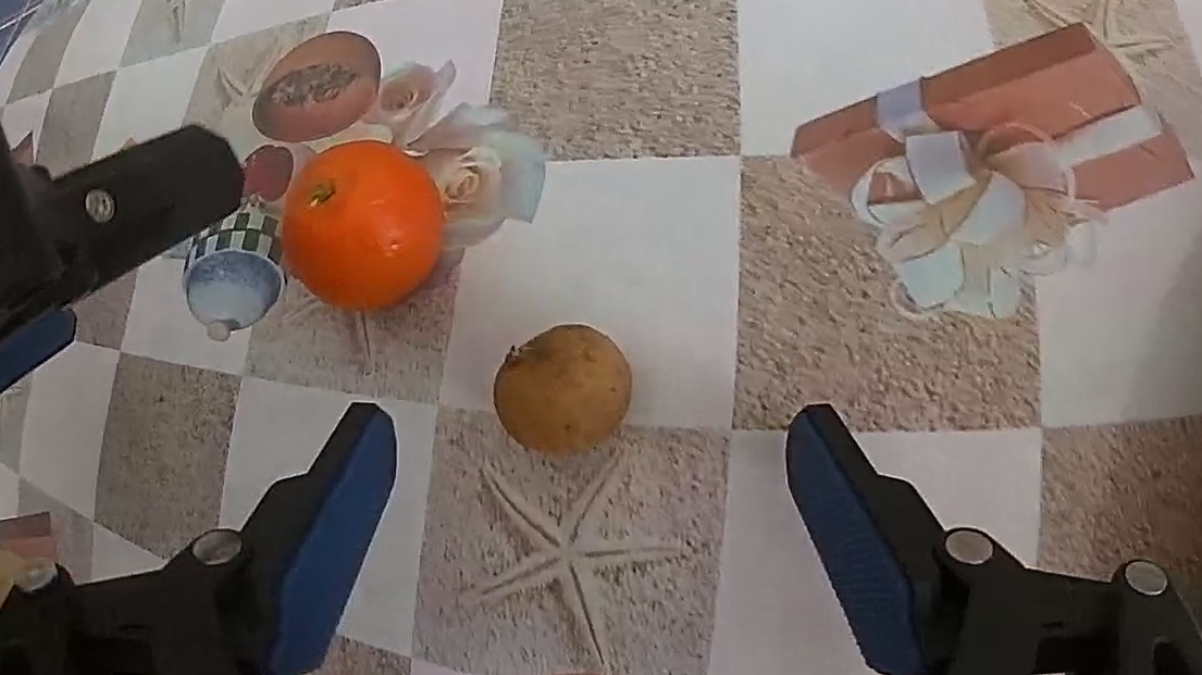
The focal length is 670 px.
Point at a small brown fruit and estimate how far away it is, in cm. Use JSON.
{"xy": [562, 388], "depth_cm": 11.9}
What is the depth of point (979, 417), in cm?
11.4
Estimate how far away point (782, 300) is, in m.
0.135
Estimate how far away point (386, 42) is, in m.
0.193
